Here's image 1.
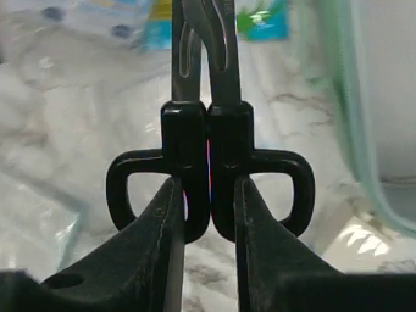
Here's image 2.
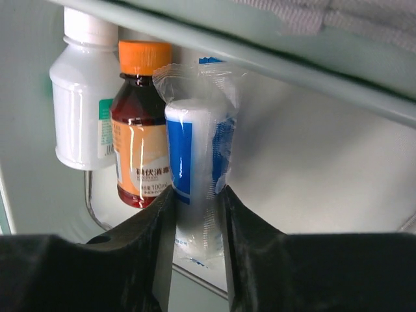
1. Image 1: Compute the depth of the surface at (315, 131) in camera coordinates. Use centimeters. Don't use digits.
thirty centimetres
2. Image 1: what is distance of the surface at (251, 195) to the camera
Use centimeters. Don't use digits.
thirteen centimetres
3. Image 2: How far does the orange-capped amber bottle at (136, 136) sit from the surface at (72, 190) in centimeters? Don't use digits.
thirteen centimetres
